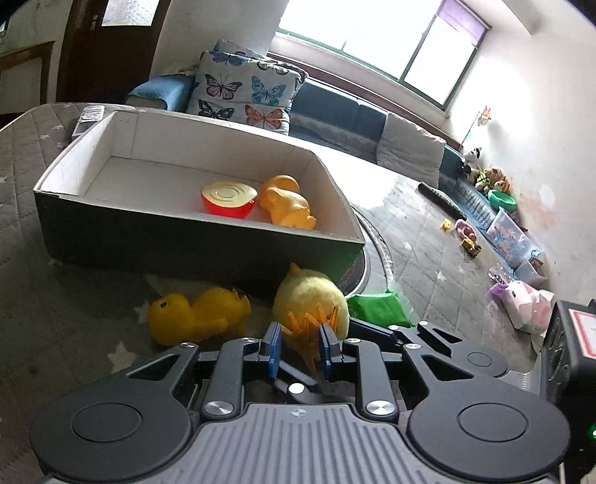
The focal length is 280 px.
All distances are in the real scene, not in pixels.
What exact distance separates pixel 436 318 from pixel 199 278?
0.27 metres

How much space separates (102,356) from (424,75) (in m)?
3.25

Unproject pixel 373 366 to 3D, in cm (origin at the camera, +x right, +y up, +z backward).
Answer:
(2.3, -3.4, -8.3)

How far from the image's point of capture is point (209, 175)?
1.095 ft

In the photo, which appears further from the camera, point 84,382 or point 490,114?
point 490,114

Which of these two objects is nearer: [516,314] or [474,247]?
[516,314]

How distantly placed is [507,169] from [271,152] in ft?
7.83

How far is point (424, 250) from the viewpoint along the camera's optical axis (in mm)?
426

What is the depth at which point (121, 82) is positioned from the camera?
55.68 inches

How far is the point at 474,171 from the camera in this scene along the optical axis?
6.635 feet

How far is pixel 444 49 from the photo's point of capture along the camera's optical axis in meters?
1.99

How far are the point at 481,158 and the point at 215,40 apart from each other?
2.40 meters

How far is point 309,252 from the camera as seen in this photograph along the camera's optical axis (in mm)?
223

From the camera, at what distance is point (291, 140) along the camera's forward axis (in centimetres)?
56.1

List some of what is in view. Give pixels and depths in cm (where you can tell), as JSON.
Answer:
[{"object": "box", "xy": [193, 241], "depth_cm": 18.7}, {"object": "plush chick", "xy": [310, 298], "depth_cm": 16.6}, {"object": "tabletop", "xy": [56, 315]}]

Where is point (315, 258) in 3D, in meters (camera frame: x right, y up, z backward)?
(0.013, 0.003, -0.230)

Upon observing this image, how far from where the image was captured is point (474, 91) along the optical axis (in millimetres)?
2042

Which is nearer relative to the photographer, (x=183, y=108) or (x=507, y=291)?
(x=507, y=291)
